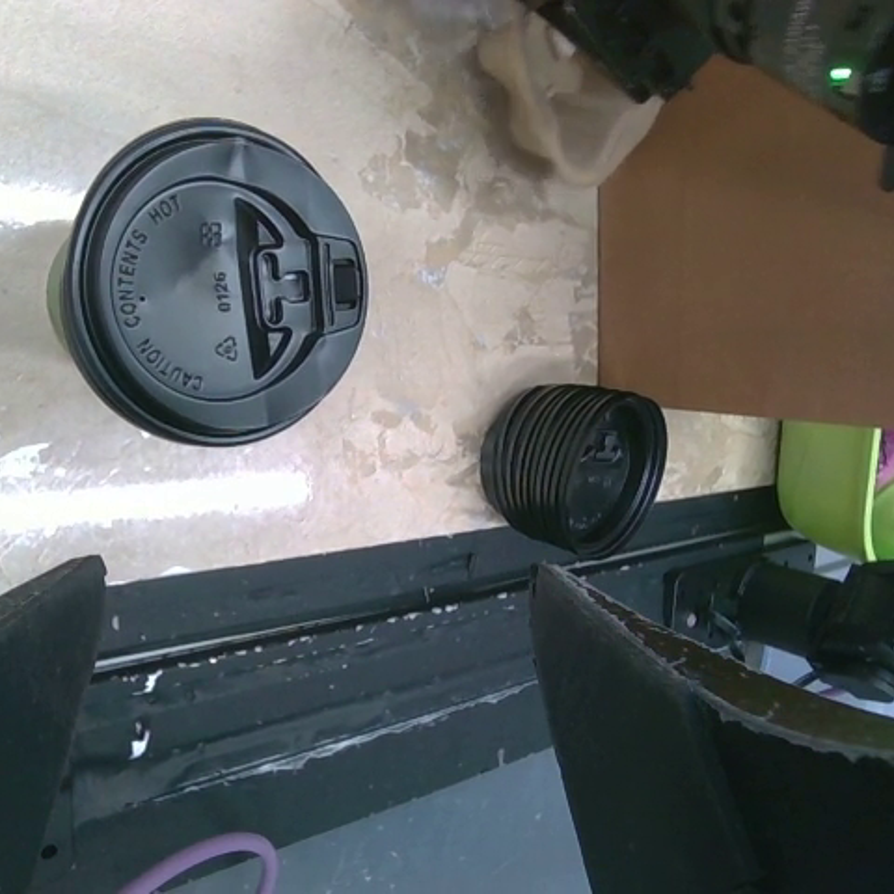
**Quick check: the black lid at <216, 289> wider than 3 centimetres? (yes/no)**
Yes

